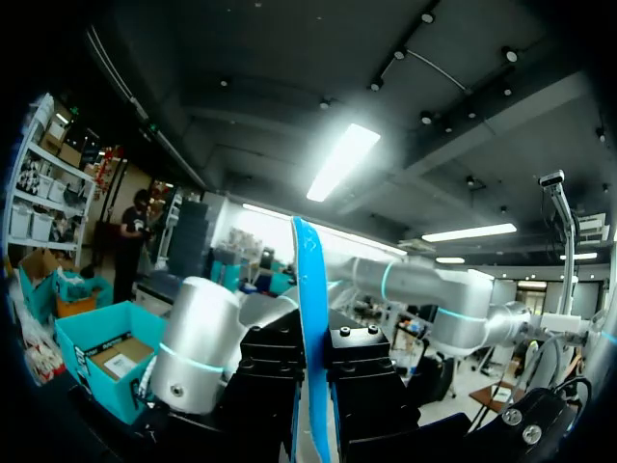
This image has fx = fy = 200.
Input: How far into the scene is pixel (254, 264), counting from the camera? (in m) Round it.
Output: 6.1
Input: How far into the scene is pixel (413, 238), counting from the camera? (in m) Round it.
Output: 6.0
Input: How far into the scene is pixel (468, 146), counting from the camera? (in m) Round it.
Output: 1.7
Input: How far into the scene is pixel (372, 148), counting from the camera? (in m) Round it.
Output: 2.8
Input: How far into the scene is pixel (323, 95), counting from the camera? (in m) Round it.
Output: 2.1
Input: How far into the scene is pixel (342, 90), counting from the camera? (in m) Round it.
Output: 2.0
